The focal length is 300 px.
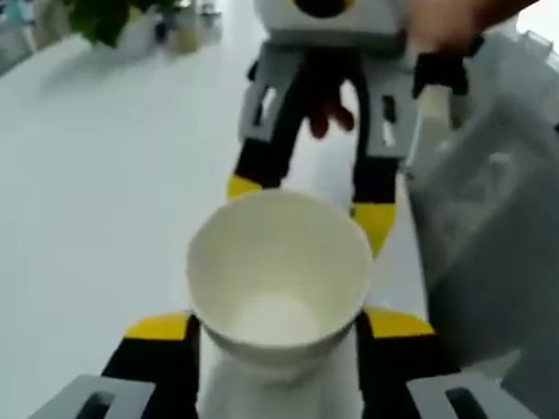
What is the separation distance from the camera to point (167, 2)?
50.5 centimetres

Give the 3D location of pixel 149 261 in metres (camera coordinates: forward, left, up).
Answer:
(0.237, 0.112, -0.046)

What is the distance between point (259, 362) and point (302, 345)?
0.067 feet

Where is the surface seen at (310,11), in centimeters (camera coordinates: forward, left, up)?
(11.0, -1.5, 8.7)

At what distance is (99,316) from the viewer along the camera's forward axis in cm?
19.5

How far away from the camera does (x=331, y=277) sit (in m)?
0.139

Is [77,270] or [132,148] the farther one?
[132,148]

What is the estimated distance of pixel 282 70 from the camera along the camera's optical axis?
0.505ft

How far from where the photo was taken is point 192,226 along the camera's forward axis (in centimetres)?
26.6

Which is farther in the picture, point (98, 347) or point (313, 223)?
point (98, 347)

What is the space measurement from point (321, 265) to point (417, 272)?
0.150 meters

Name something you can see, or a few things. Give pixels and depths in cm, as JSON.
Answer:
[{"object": "white table", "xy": [32, 262], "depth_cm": 21.4}]

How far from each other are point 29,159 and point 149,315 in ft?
1.073

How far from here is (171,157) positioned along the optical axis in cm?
33.1

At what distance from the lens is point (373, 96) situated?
0.468ft

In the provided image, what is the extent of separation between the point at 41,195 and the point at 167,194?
174 mm

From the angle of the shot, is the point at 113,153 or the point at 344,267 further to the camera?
the point at 113,153

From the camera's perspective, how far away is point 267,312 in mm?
145
